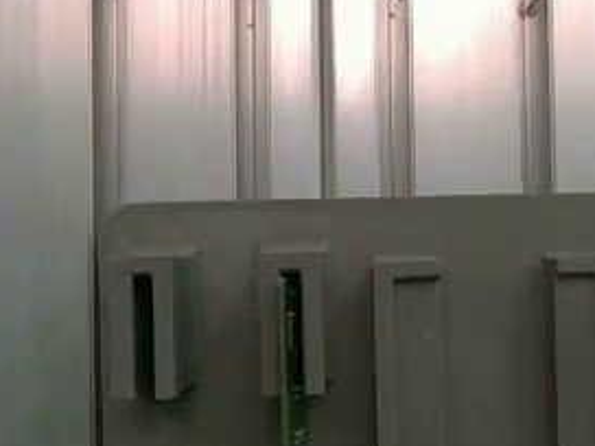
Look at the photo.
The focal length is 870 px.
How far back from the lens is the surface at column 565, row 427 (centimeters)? The depth is 22.0 centimetres.
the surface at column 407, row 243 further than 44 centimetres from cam No.
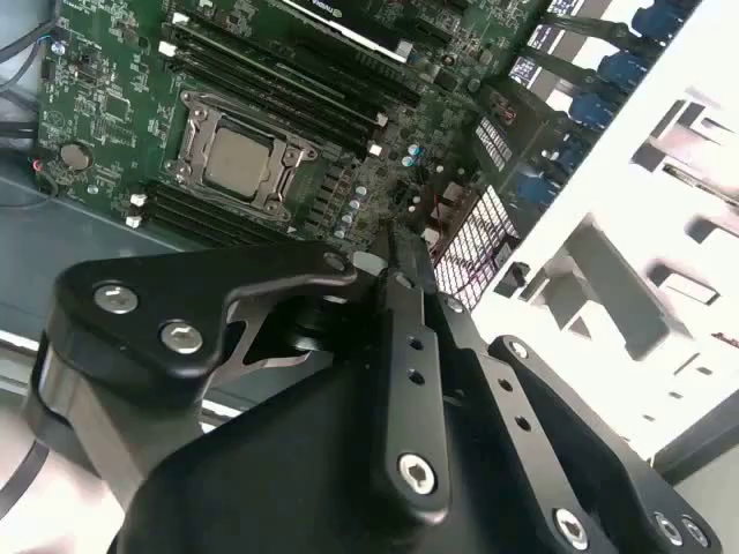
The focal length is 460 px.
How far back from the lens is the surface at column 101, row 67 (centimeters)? The depth is 31.2 centimetres.
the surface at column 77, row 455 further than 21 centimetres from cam No.
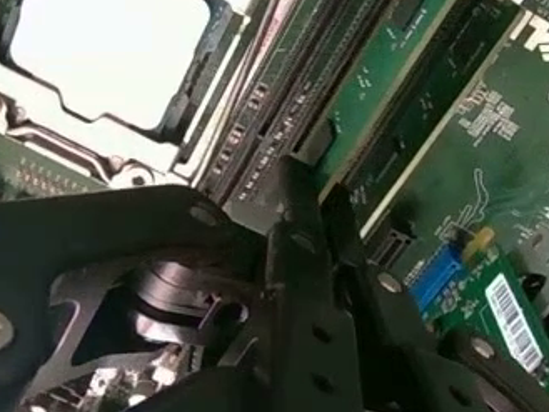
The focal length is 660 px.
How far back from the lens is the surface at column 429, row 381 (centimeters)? The depth is 9.6 centimetres.
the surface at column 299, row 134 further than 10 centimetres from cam Yes.
